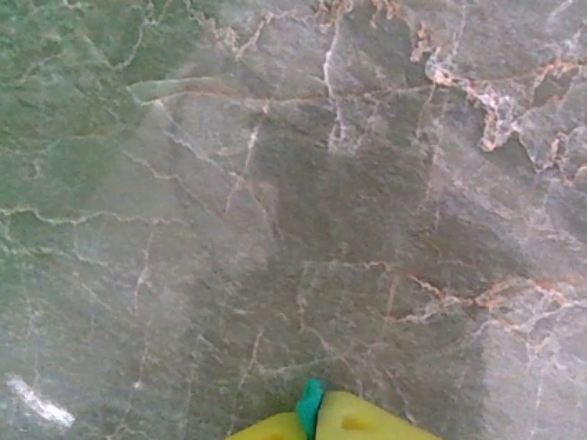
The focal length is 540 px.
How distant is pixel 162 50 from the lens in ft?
0.296

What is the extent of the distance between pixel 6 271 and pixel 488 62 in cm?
9.0

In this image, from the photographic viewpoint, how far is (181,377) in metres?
0.097

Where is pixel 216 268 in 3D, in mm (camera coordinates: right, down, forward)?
(-13, 8, 94)

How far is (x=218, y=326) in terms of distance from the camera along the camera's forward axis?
96 mm

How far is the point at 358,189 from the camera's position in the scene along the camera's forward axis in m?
0.091

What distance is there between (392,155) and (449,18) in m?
0.023

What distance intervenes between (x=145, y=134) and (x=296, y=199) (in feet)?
0.091

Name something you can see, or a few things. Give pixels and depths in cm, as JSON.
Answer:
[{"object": "marble table", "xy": [533, 61], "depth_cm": 8.6}]

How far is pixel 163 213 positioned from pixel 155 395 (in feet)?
0.109

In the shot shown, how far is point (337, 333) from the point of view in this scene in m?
0.094

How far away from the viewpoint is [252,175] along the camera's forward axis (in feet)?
0.301

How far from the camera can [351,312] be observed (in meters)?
0.093

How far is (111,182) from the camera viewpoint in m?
0.094

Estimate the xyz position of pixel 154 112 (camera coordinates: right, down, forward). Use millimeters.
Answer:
(-23, -18, 92)
